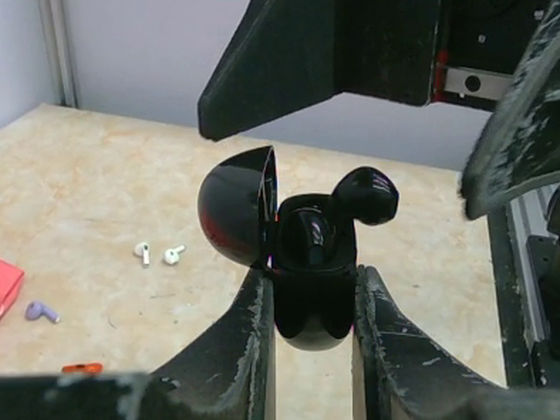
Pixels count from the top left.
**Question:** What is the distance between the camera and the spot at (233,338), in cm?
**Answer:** 9.6 cm

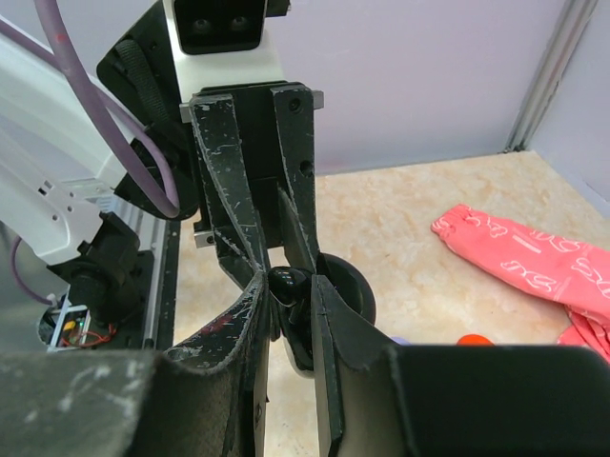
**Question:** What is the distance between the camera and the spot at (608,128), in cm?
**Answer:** 62.2 cm

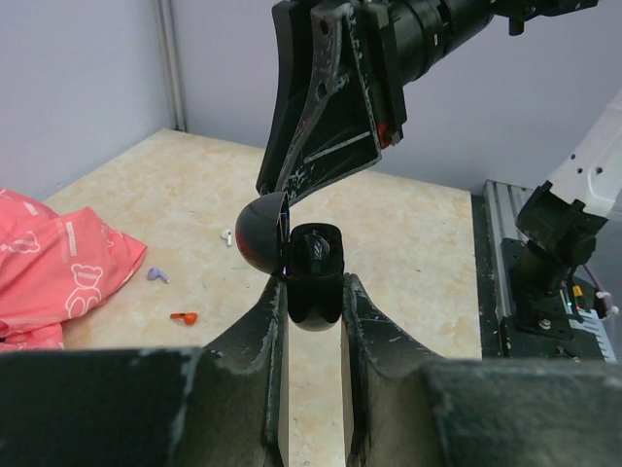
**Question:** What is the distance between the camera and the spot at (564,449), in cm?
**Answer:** 3.0 cm

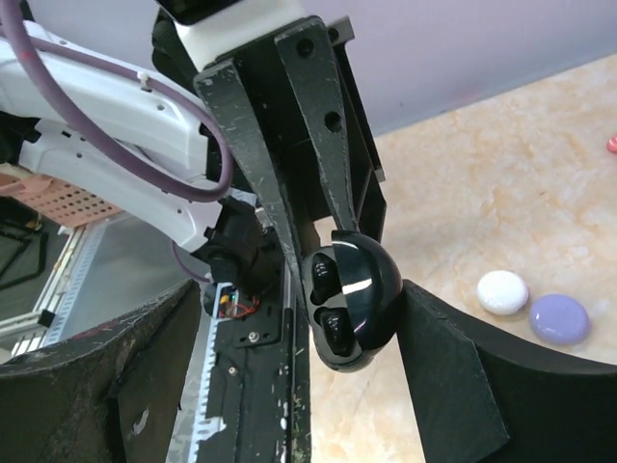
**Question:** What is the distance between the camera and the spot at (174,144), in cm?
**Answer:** 31.1 cm

